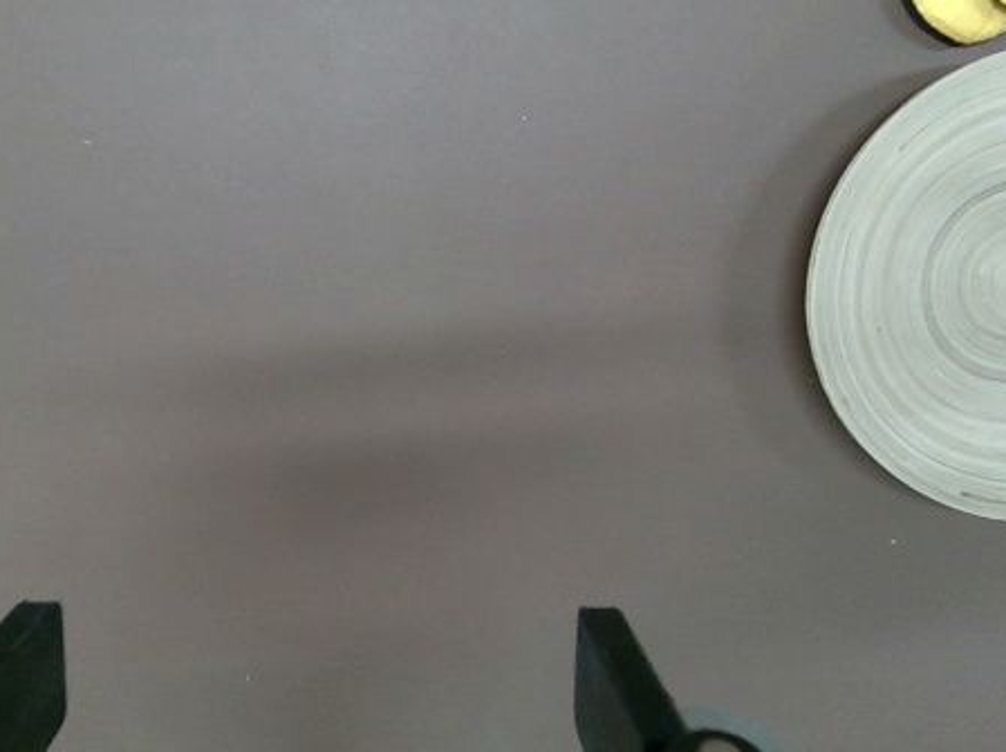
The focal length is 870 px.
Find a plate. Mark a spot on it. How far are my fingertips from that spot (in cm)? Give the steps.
Where the fingertips would meet: pixel (324, 624), depth: about 16.4 cm
Plate: pixel (946, 292), depth: about 54.7 cm
Forward = object depth - fingertip depth = 54.7 - 16.4 = 38.3 cm
Right of the fingertips: about 37.1 cm
Down from the fingertips: about -6.5 cm
Total distance = sqrt(forward^2 + right^2 + down^2) = sqrt(38.3^2 + 37.1^2 + (-6.5)^2) = 53.7 cm
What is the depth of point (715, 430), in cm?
57.8
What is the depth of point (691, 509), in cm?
58.7
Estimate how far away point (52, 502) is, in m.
0.595
